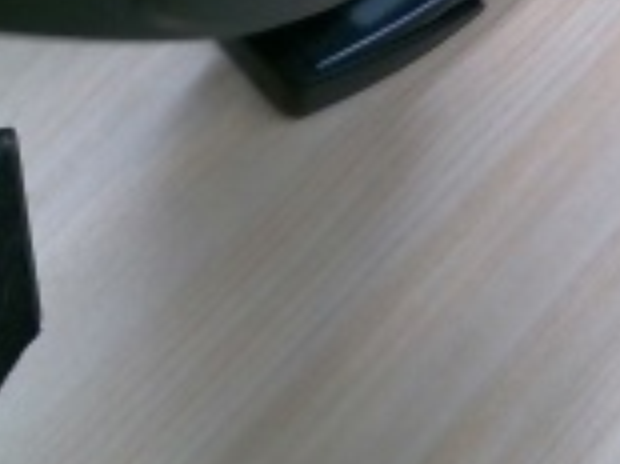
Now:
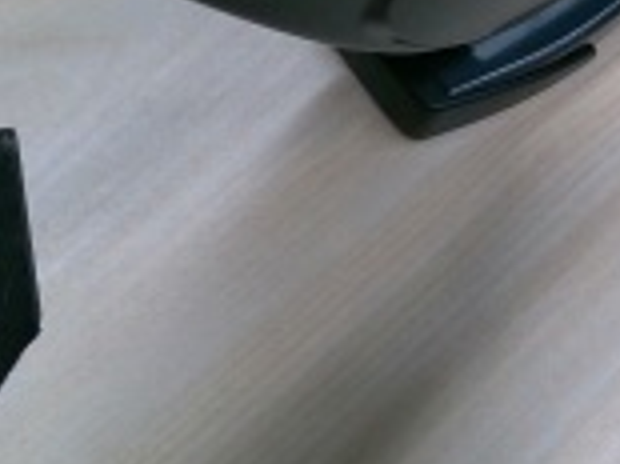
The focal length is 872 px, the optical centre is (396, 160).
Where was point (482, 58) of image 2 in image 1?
[360, 22]
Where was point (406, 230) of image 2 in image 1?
[290, 213]
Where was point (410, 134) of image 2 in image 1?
[289, 112]
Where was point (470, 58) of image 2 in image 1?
[343, 24]
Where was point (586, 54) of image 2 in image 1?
[469, 8]
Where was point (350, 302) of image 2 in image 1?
[234, 293]
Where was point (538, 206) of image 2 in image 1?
[429, 174]
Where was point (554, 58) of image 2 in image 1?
[431, 16]
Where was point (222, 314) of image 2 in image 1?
[102, 318]
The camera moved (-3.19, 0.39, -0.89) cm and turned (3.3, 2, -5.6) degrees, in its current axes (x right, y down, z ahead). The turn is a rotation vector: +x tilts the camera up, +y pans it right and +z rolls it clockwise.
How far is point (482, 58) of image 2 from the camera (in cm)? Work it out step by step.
In image 1: (360, 22)
Lens distortion: small
With the camera's turn undone = (360, 22) rotated by (-3.3, -2, 5.6) degrees = (341, 68)
Parallax in x = 341 - 482 = -141 px
Pixels from centre = 341 - 396 = -55 px
Depth = (focal length * move right - pixels from centre * move ahead) / parallax = (872 * (-3.19) - (-55) * (-0.89)) / (-141) = (-2781.68 - 48.95) / (-141) = -2830.63 / (-141) = 20.1 cm
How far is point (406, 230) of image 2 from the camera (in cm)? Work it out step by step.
In image 1: (290, 213)
Lens distortion: small
With the camera's turn undone = (290, 213) rotated by (-3.3, -2, 5.6) degrees = (251, 252)
Parallax in x = 251 - 406 = -155 px
Pixels from centre = 251 - 396 = -145 px
Depth = (focal length * move right - pixels from centre * move ahead) / parallax = (872 * (-3.19) - (-145) * (-0.89)) / (-155) = (-2781.68 - 129.05) / (-155) = -2910.73 / (-155) = 18.8 cm
